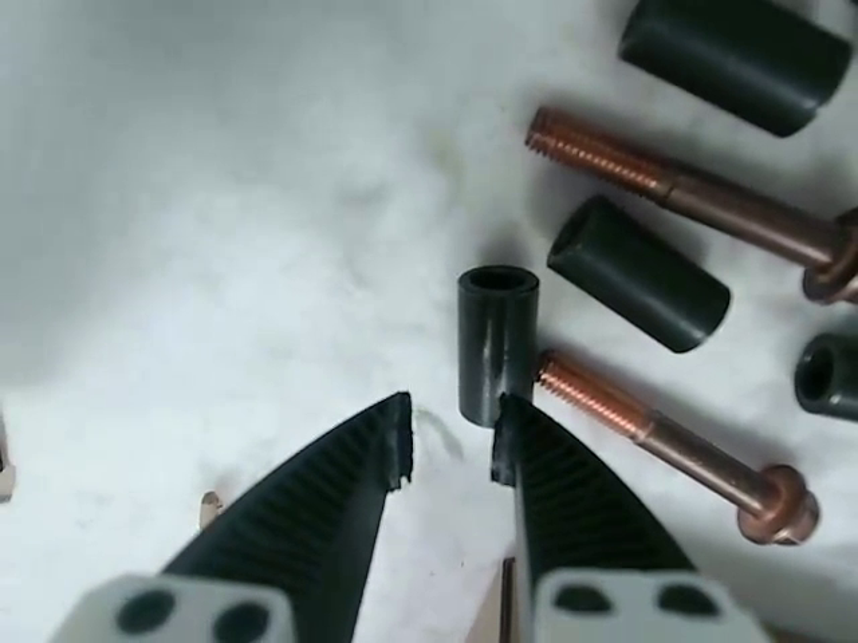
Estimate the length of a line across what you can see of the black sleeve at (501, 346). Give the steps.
Physical size: about 1.7 cm
Edges: (457, 346), (535, 346)
Apparent size = 535 - 457 = 78 px
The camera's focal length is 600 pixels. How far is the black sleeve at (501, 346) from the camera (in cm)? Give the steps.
Distance from the camera = focal length * physical size / apparent size = 600 * 1.7 / 78 = 13.1 cm
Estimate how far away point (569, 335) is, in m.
0.144
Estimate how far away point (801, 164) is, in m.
0.123
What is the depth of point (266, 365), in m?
0.154
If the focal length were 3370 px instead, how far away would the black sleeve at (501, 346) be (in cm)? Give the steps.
Distance from the camera = focal length * physical size / apparent size = 3370 * 1.7 / 78 = 73.4 cm
